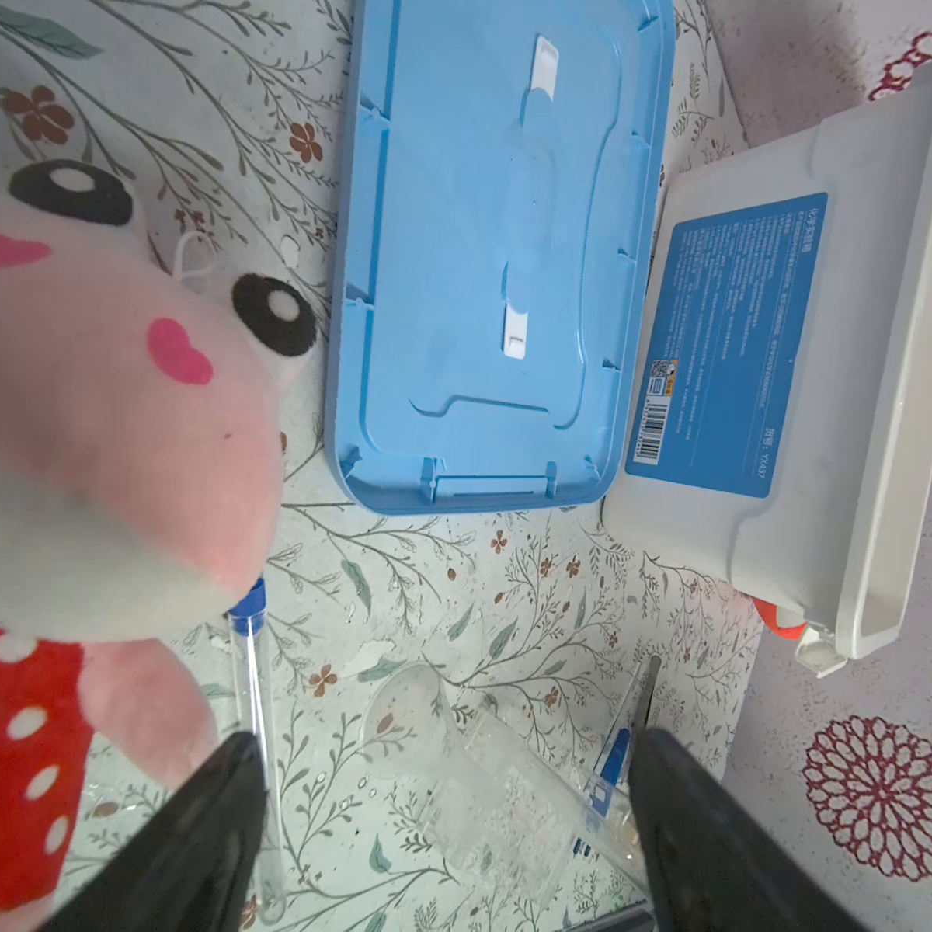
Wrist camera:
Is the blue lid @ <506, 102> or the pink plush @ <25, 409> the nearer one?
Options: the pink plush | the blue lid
the pink plush

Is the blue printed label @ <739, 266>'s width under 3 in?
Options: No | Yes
No

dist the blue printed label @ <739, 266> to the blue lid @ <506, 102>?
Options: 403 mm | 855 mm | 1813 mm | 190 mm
190 mm

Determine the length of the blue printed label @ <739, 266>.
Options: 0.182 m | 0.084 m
0.182 m

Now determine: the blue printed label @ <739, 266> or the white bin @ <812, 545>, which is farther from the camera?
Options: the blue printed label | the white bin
the blue printed label

